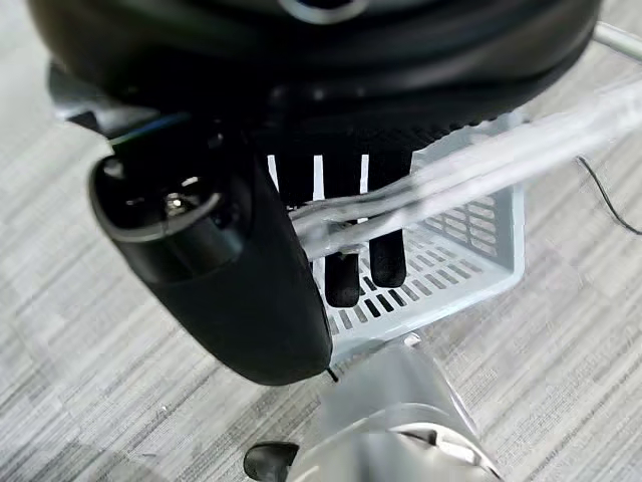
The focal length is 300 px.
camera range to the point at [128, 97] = 0.05 meters.
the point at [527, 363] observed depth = 0.60 meters.
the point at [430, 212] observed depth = 0.11 meters.
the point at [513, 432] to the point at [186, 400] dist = 0.65 meters.
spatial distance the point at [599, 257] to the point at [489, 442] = 0.44 meters.
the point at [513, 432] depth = 0.58 meters.
